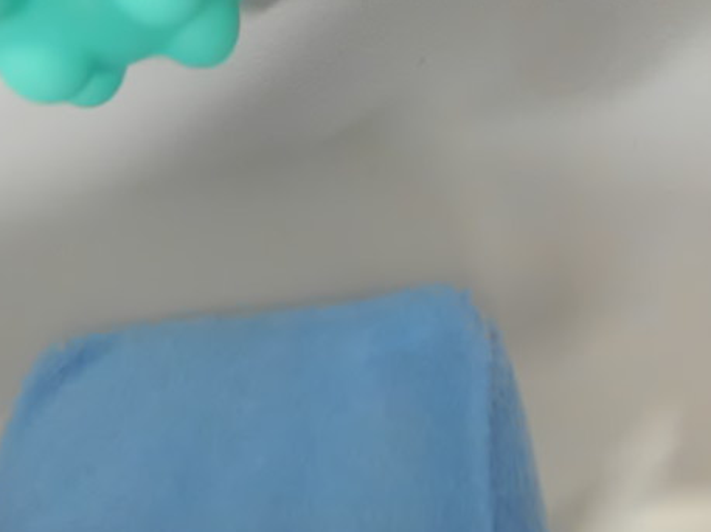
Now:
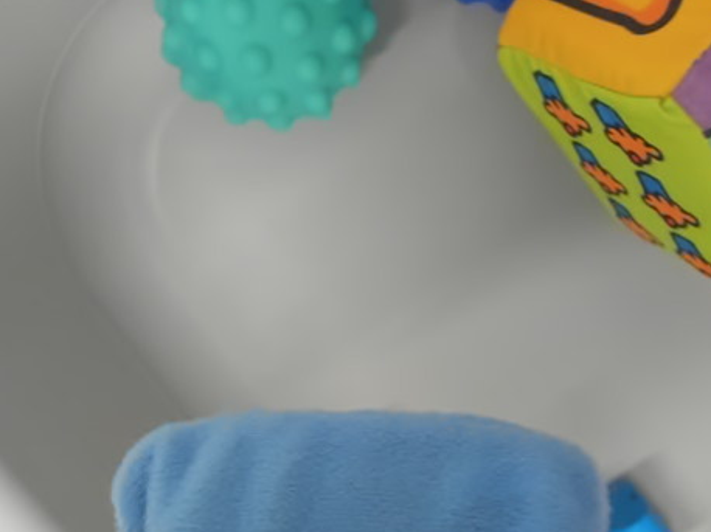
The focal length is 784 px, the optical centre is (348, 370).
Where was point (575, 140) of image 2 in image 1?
out of view
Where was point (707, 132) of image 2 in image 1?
out of view
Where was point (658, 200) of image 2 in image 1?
out of view
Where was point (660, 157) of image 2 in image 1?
out of view
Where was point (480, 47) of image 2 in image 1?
out of view
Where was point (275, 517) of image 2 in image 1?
moved
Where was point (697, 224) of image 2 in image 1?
out of view
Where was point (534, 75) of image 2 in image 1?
out of view
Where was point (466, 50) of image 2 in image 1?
out of view
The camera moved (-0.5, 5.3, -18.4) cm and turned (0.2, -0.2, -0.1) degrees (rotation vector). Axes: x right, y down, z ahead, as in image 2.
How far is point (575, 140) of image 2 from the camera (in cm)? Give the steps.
In image 1: out of view, so can't triangulate
Depth by eye ~ 21.8 cm
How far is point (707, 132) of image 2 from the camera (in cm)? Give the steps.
In image 1: out of view, so can't triangulate
Depth by eye ~ 16.6 cm
